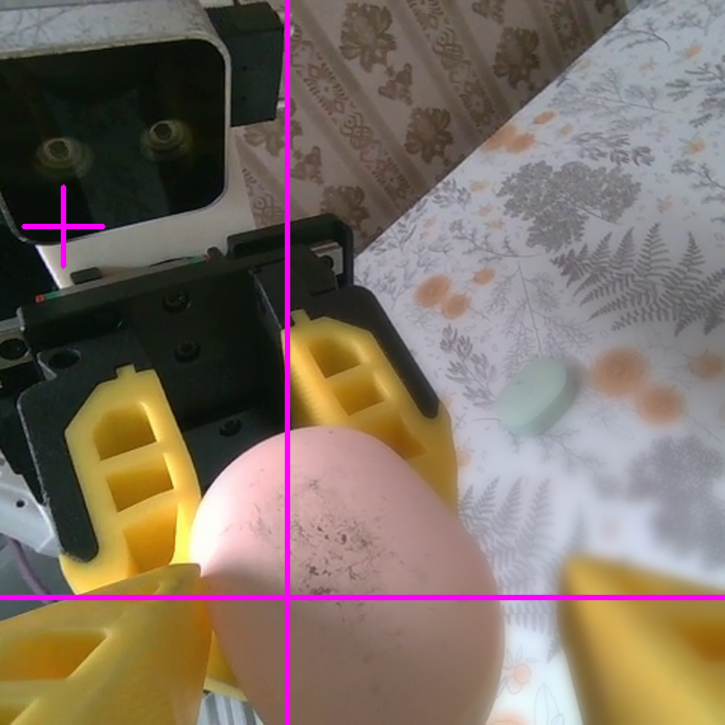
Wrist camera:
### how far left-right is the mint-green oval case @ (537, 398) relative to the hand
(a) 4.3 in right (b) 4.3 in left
(a)

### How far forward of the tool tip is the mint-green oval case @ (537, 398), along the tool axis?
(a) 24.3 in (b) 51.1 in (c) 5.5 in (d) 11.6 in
(d)

